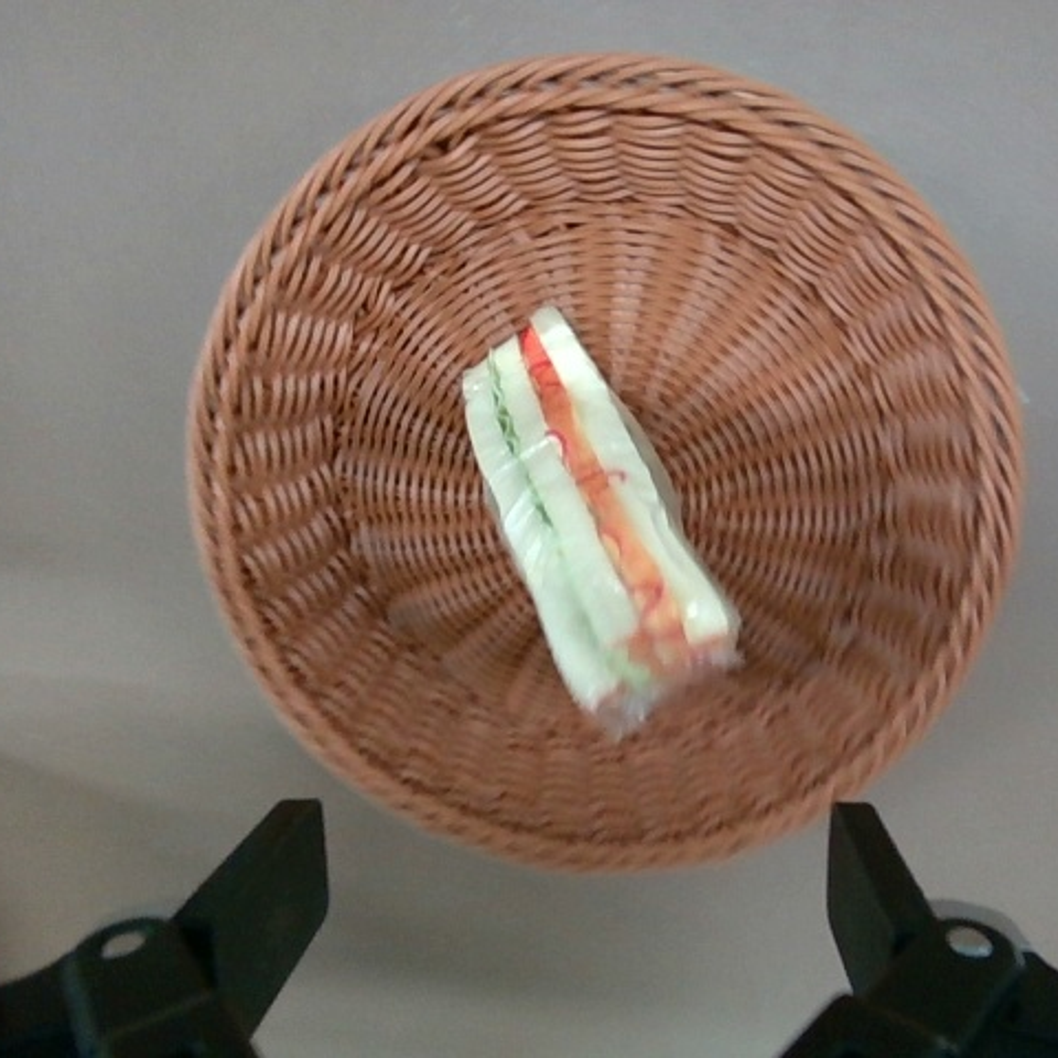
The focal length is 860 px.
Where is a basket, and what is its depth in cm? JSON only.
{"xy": [770, 298], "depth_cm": 32.4}
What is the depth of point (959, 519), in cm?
30.6
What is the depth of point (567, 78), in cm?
26.4
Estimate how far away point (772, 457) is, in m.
0.339
